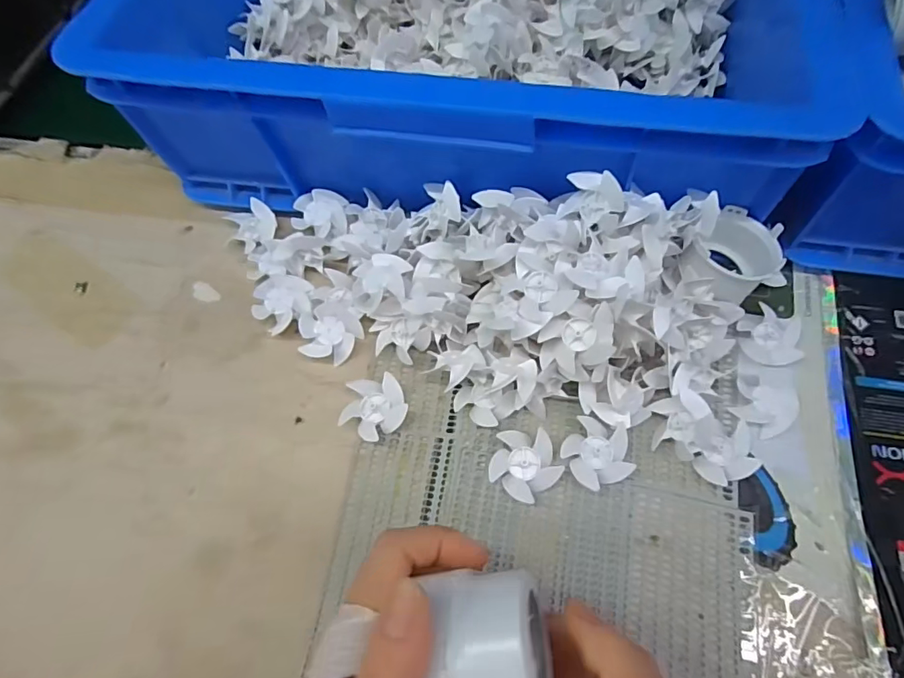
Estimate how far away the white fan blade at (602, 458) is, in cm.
29.3
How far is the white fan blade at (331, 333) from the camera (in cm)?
32.7
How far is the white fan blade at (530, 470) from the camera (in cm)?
29.0
